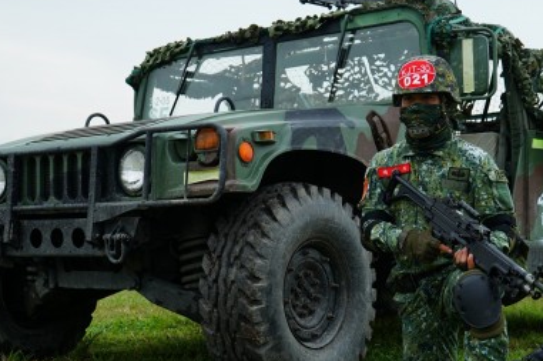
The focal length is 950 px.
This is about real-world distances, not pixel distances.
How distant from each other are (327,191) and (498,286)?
1.27 m

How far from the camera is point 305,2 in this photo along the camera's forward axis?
306 inches

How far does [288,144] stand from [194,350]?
1928 mm

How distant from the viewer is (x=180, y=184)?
416 centimetres

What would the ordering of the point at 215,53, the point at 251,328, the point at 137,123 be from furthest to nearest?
the point at 215,53 > the point at 137,123 > the point at 251,328

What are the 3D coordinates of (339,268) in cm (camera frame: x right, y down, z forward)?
(33, 42, 453)

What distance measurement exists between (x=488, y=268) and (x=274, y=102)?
238 cm

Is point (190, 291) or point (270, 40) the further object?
point (270, 40)

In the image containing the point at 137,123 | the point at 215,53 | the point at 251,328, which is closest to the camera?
the point at 251,328

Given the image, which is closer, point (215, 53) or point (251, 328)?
point (251, 328)

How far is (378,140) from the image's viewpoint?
4845 mm

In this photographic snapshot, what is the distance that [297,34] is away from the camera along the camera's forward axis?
5.61m

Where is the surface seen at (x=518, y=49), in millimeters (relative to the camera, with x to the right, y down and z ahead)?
(1487, -791, 5717)

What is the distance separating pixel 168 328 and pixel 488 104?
2.81 meters

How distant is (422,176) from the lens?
12.7 ft

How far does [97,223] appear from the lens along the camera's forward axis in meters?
4.31

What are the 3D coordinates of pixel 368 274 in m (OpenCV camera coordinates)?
(0.47, 0.46, 4.59)

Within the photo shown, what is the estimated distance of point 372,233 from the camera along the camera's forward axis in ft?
12.6

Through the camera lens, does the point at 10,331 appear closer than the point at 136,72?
Yes

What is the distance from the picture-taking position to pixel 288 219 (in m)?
4.20

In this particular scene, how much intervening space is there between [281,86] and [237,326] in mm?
1918

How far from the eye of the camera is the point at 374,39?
210 inches

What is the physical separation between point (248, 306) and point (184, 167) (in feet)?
2.21
